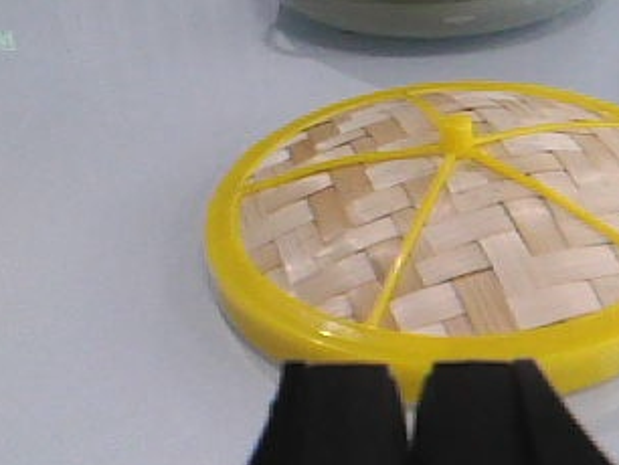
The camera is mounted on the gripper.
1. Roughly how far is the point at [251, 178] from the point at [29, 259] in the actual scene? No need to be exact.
10 centimeters
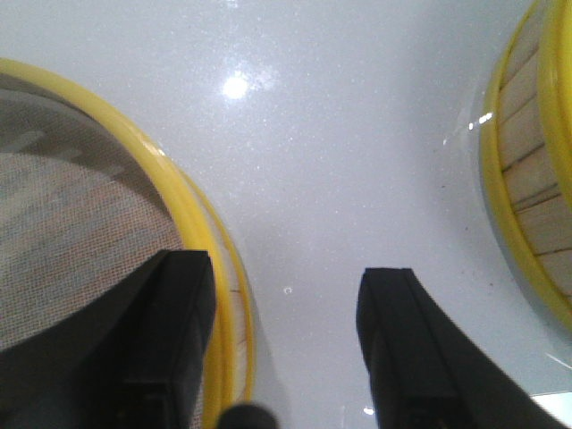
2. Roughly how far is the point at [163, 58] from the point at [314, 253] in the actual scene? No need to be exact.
12 centimeters
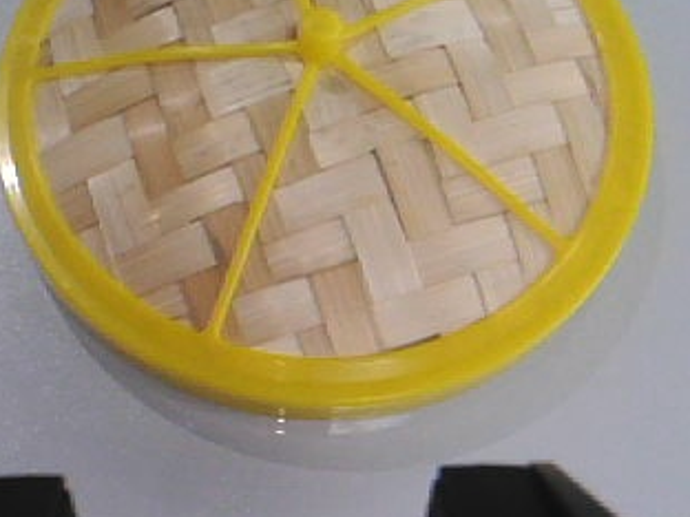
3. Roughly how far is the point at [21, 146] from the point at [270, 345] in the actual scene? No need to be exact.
11 centimeters
